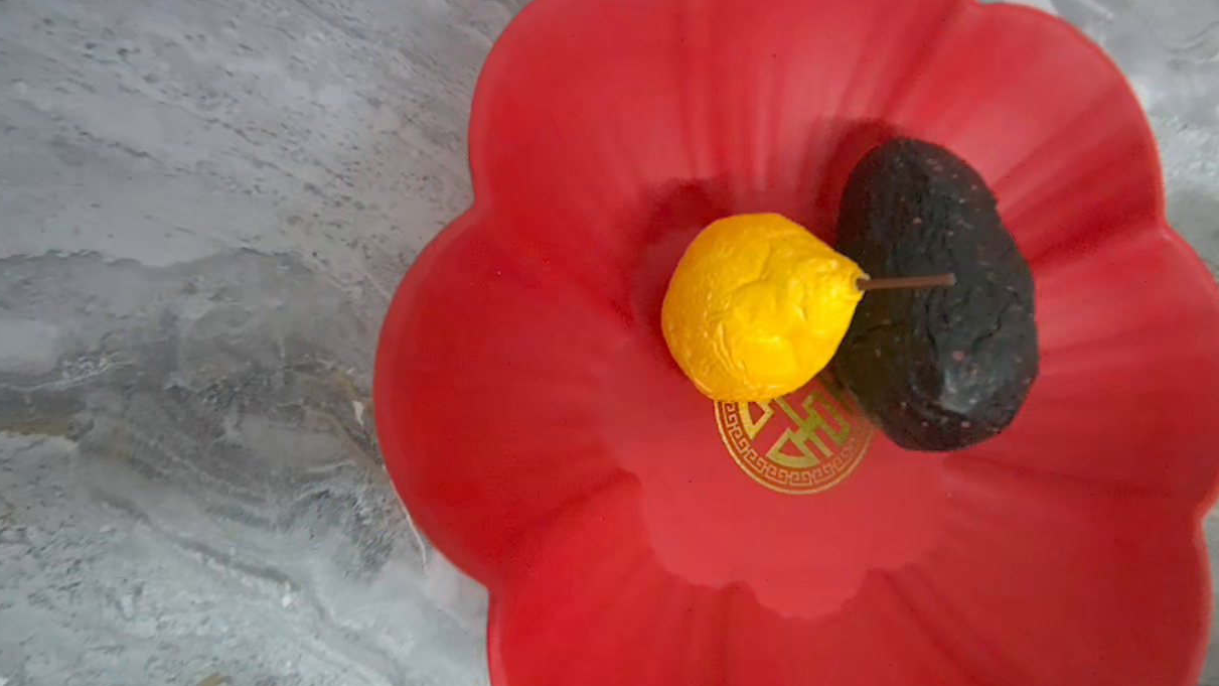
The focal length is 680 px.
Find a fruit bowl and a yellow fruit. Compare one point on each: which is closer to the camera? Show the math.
Fruit bowl: pixel (784, 601), depth ≈ 22.5 cm
Yellow fruit: pixel (764, 295), depth ≈ 17.9 cm
Depths: 17.9 < 22.5
Answer: yellow fruit
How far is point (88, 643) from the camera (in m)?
0.184
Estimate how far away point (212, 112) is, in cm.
20.2
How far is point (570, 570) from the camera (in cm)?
18.8
